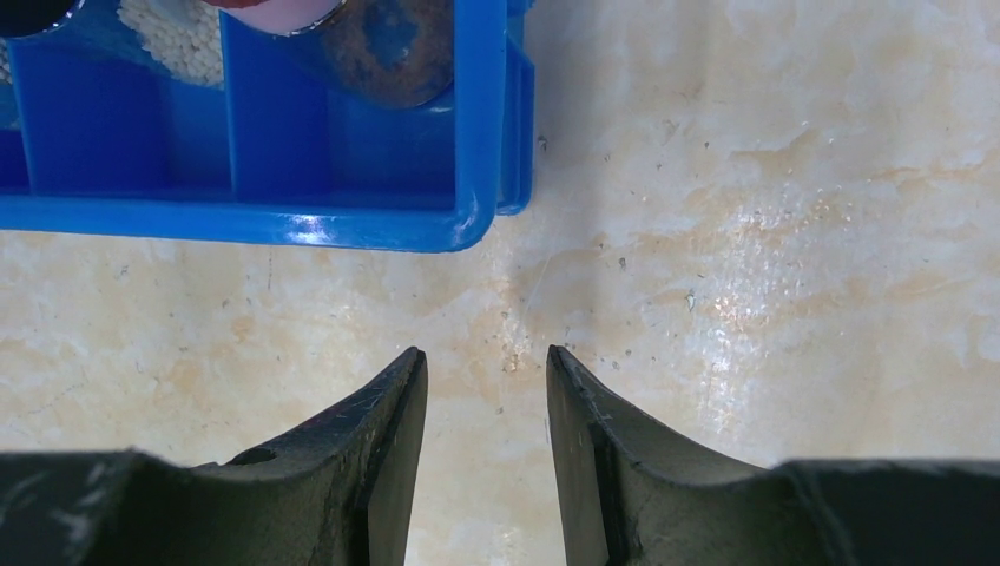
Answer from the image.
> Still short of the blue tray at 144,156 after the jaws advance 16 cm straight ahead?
No
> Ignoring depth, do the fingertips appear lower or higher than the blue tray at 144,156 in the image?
Lower
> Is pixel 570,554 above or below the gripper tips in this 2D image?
Below
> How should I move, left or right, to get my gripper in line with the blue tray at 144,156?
left
